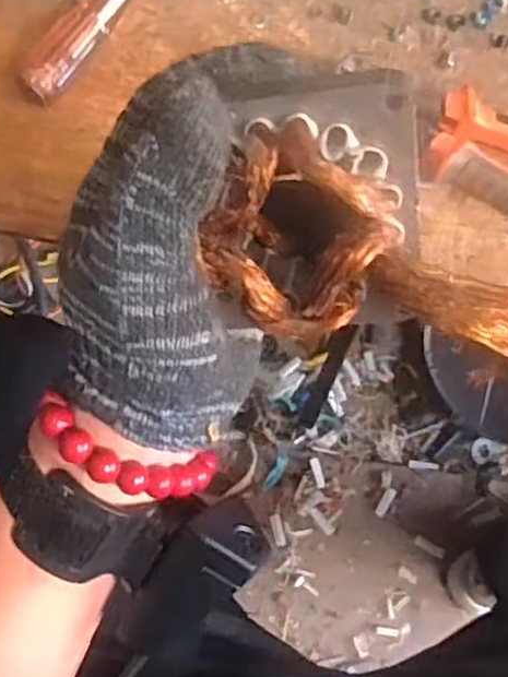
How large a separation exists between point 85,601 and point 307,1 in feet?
1.236

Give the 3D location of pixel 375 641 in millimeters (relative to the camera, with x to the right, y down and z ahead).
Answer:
(161, 404, 989)

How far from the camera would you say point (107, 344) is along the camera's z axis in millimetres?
235

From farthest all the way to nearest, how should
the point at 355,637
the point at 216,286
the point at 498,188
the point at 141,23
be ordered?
the point at 355,637, the point at 141,23, the point at 498,188, the point at 216,286

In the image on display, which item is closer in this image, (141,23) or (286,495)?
(141,23)

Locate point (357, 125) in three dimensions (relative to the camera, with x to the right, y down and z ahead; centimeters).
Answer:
(3.1, -6.4, 22.0)

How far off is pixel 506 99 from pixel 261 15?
0.525 feet

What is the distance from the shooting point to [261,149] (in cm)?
21.6

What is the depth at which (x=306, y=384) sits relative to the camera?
1.109 m

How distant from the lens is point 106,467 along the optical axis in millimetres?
253

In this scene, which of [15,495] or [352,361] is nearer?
[15,495]

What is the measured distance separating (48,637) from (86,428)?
9.3 centimetres

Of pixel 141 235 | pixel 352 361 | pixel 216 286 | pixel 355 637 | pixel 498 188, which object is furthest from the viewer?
pixel 352 361

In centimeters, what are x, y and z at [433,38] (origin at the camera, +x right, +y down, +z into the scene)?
(11.1, -18.7, 45.7)

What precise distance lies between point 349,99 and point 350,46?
265 millimetres

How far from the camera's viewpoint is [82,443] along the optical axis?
0.252 meters

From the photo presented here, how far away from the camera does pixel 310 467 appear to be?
1061mm

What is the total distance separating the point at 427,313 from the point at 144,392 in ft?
0.305

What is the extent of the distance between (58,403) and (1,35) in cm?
29.6

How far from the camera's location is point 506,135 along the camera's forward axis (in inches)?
16.59

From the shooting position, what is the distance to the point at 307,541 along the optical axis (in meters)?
1.030

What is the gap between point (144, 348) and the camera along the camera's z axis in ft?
0.759

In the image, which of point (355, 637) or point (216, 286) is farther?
point (355, 637)
